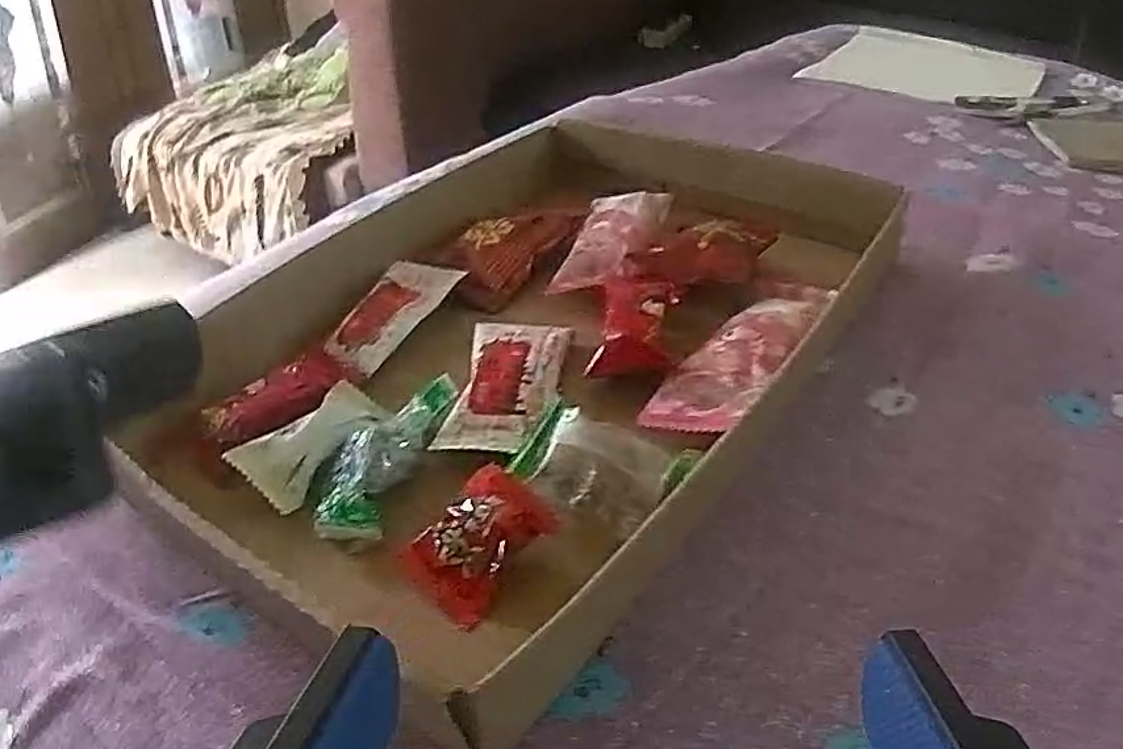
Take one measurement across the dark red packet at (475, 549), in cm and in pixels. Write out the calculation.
Physical size ~ 4.2 cm
Edges: (430, 598), (531, 491)
Size in pixels = sqrt((531 - 430)**2 + (598 - 491)**2) = 147 px
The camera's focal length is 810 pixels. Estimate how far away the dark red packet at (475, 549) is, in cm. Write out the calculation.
Distance from the camera = focal length * physical size / size in pixels = 810 * 4.2 / 147 = 23.1 cm
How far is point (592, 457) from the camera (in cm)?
23.6
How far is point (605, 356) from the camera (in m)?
0.285
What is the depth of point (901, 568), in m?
0.223
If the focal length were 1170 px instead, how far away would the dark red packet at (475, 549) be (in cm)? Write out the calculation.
Distance from the camera = focal length * physical size / size in pixels = 1170 * 4.2 / 147 = 33.4 cm
